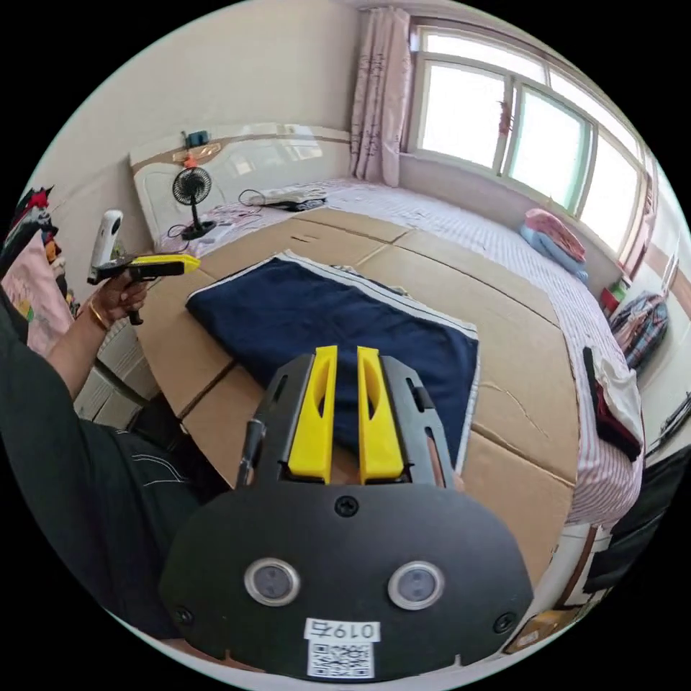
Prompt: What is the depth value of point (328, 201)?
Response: 1442 mm

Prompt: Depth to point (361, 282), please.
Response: 562 mm

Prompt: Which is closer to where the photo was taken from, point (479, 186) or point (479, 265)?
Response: point (479, 265)

